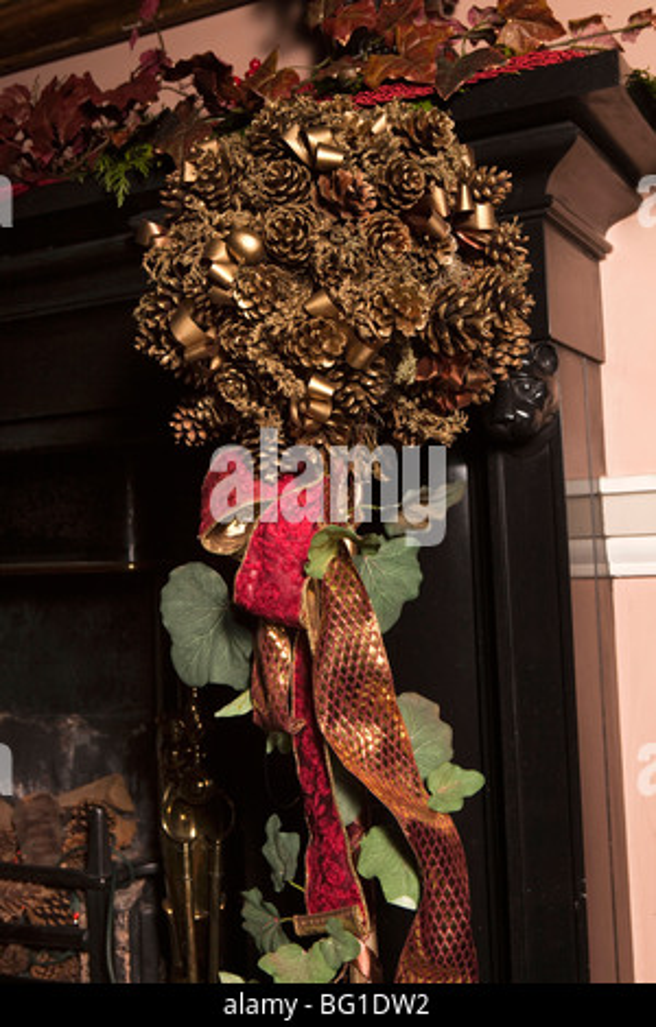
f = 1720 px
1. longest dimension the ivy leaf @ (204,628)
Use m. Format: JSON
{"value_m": 0.10}
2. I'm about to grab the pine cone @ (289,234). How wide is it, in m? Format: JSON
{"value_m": 0.04}
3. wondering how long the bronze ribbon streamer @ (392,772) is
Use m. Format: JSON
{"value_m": 0.33}
